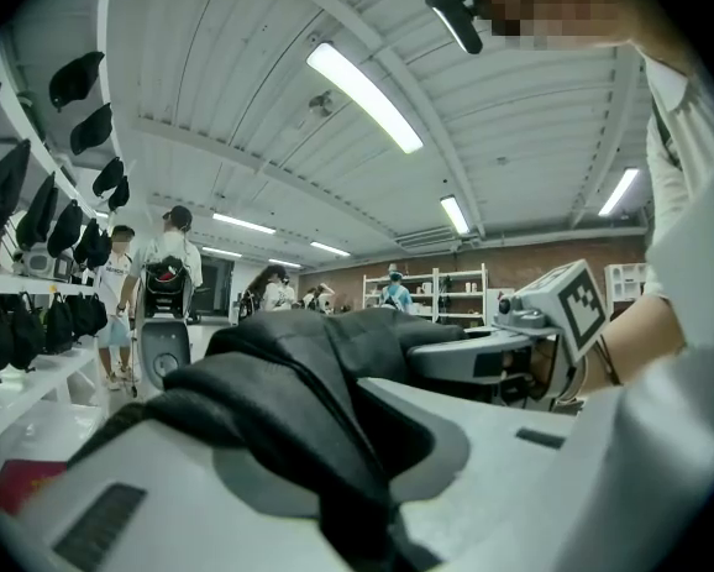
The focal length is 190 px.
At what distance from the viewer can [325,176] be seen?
244.0 centimetres

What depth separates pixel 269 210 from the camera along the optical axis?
330.9 cm

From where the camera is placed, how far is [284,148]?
6.157 feet

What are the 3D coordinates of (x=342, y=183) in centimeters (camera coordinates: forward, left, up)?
(261.3, 19.8, 156.0)

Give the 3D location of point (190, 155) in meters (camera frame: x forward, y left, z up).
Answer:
(1.613, 2.165, 1.768)

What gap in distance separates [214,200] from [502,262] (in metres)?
5.97

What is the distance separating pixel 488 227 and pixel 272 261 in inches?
208.99

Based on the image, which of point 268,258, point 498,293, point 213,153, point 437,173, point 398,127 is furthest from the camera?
point 268,258

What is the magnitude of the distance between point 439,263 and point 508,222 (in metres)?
1.77

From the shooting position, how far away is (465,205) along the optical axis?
2.92 meters

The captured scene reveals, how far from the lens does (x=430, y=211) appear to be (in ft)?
10.80

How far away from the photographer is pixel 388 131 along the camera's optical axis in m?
1.31

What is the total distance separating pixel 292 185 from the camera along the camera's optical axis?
2.36 m

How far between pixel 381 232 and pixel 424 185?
5.052 ft

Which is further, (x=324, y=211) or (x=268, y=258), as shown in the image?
(x=268, y=258)

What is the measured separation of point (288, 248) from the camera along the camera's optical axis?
15.725 ft

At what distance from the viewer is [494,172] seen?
2019 mm

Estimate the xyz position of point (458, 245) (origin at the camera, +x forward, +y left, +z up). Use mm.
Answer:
(3829, -2252, 895)

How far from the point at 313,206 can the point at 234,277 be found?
342.3 centimetres

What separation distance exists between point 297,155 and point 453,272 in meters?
3.82

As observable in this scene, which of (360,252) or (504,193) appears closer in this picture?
(504,193)

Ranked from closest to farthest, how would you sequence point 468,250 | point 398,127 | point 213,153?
point 398,127, point 213,153, point 468,250

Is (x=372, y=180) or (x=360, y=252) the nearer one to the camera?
(x=372, y=180)
